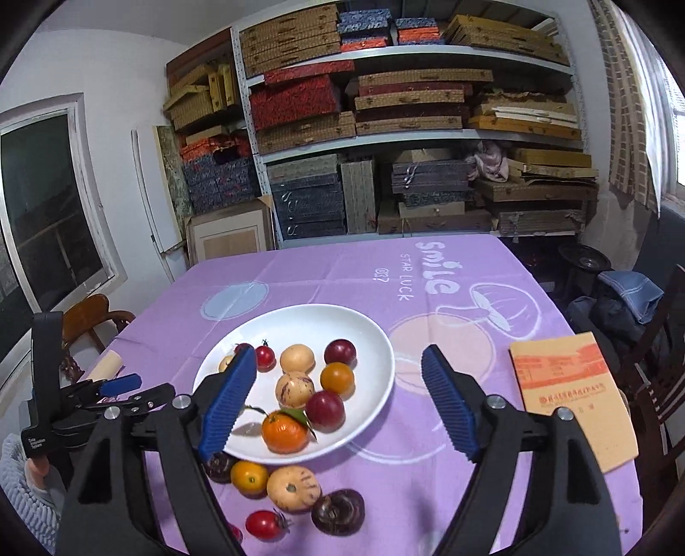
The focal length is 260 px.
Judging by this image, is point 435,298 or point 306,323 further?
point 435,298

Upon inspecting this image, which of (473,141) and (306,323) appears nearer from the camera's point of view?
(306,323)

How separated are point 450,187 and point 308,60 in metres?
0.98

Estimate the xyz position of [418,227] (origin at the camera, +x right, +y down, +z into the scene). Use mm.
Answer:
(409, -280, 1290)

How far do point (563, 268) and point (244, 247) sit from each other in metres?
1.82

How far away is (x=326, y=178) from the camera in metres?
1.31

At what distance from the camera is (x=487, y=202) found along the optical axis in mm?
1196

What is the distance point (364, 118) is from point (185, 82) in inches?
48.09

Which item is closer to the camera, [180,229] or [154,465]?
[154,465]

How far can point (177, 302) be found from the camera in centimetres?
58.9

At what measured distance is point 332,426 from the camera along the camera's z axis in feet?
0.77

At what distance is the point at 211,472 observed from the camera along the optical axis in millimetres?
193

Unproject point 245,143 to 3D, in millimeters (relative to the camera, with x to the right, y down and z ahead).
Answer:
(-602, -899, 1460)

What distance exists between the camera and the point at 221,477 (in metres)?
0.19

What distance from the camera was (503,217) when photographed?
109.6 centimetres

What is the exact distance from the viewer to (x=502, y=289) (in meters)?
0.41

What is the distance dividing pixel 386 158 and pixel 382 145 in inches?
2.85

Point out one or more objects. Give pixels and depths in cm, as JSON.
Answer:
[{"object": "plate", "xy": [377, 338], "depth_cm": 32.7}]
